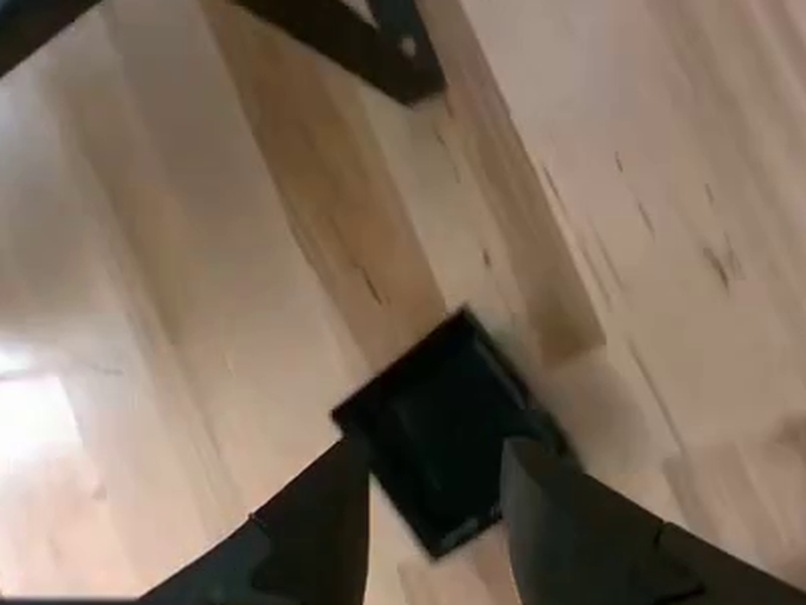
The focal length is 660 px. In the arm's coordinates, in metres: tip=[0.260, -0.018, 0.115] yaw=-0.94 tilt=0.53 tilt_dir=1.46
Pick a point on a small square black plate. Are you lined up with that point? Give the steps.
Small square black plate: at (442, 410)
Where the gripper would land: (560, 416)
Gap right in the picture ≈ -0.040 m
Gap up in the picture ≈ 0.001 m
Picture right, in the arm's axes = (cos(yaw), sin(yaw)) = (cos(-0.94), sin(-0.94)) = (0.590, -0.808)
Picture up, in the arm's axes = (-sin(yaw), cos(yaw)) = (0.808, 0.590)
Move = gap right × picture right + gap up × picture up = -0.040 × (0.590, -0.808) + 0.001 × (0.808, 0.590) = (-0.023, 0.033) m
Goal = tip + move = (0.260, -0.018) + (-0.023, 0.033) = (0.237, 0.015) m
Distance to move = √((-0.023)² + 0.033²) = 0.040 m
Lined up (within 0.02 m)? 0.040 ≥ 0.02, so no
